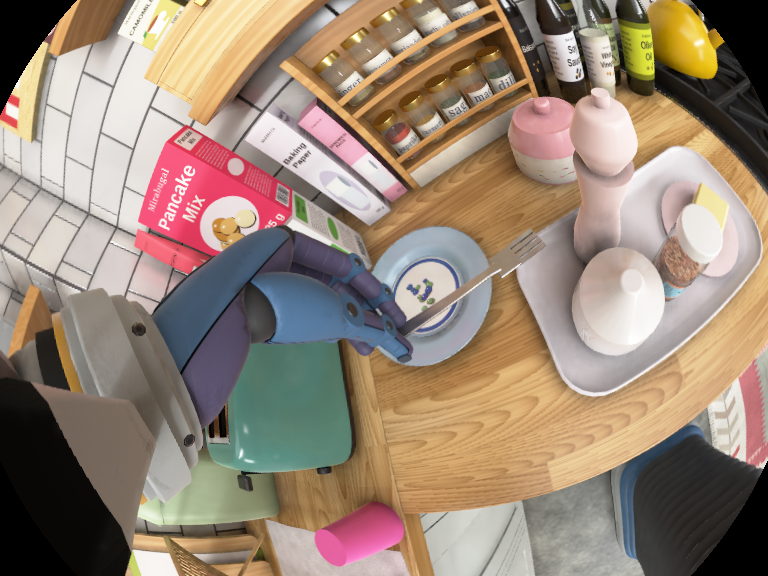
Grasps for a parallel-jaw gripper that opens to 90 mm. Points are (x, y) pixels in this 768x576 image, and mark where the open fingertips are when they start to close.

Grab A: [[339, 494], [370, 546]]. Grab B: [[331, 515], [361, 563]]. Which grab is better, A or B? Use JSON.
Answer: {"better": "B", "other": "slips"}

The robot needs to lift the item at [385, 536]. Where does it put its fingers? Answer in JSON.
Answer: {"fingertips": [[333, 513], [368, 563]]}

